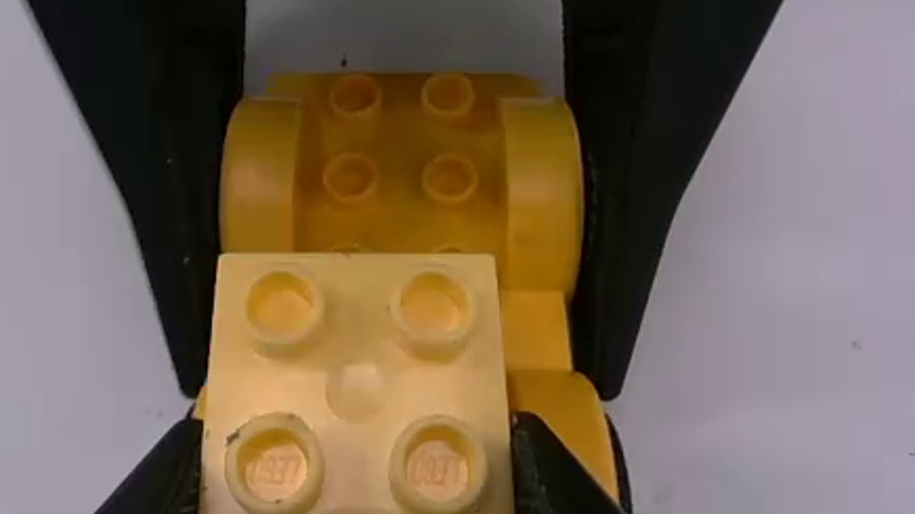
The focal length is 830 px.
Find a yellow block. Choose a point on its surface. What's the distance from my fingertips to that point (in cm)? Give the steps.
Where the fingertips would meet: pixel (355, 462), depth ≈ 9.5 cm
Yellow block: pixel (357, 491), depth ≈ 8.2 cm
Forward = object depth − fingertip depth = 8.2 − 9.5 = -1.3 cm
Right of the fingertips ≈ 0.0 cm
Down from the fingertips ≈ -0.2 cm
Straight-line distance = √(forward² + right² + down²) = √((-1.3)² + 0.0² + (-0.2)²) = 1.3 cm
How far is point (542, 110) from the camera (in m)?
0.126
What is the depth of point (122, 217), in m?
0.160
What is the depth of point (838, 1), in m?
0.176
